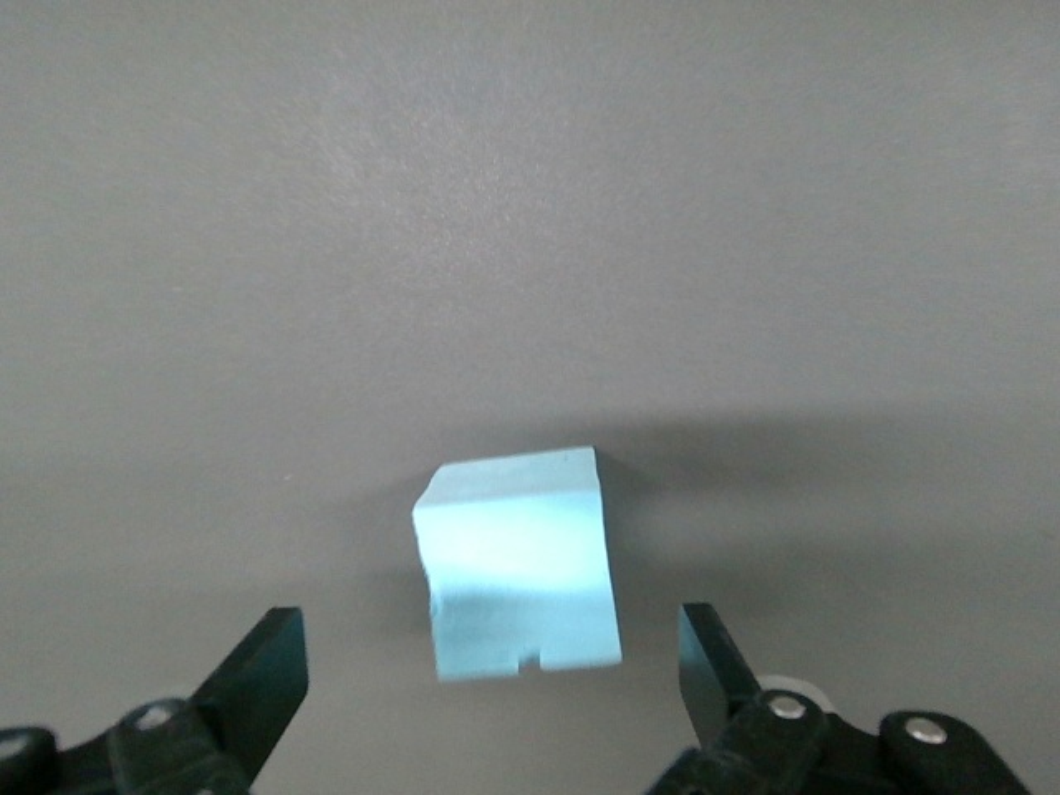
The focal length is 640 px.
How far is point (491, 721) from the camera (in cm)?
27.1
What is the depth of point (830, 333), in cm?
24.3
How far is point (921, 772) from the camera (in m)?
0.089
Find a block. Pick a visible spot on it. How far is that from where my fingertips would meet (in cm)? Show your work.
Where the fingertips would meet: at (494, 647), depth ≈ 16.4 cm
Block: at (509, 529), depth ≈ 20.1 cm
Ahead = object depth − fingertip depth = 20.1 − 16.4 = 3.7 cm
Right of the fingertips ≈ 0.2 cm
Down from the fingertips ≈ -2.3 cm
Total distance = √(ahead² + right² + down²) = √(3.7² + 0.2² + (-2.3)²) = 4.4 cm
